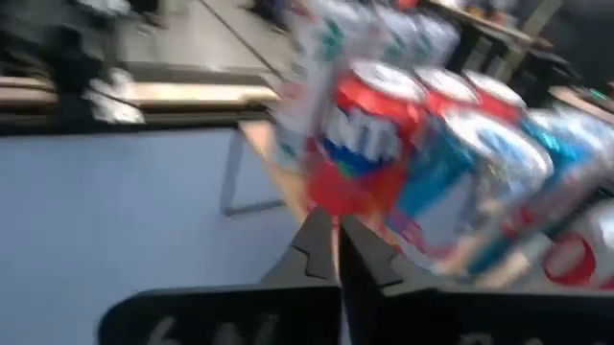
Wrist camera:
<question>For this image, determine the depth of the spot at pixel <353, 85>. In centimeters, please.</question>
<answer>Roughly 20.0 centimeters</answer>
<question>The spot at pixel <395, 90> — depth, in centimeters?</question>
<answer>Roughly 19.8 centimeters</answer>
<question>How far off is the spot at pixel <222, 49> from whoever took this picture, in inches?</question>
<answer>Roughly 118.4 inches</answer>
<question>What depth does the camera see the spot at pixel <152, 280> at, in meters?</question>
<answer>Roughly 0.332 meters</answer>
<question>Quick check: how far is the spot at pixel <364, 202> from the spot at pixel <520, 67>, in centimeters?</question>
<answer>Roughly 289.2 centimeters</answer>
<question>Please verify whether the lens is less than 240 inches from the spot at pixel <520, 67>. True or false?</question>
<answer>True</answer>
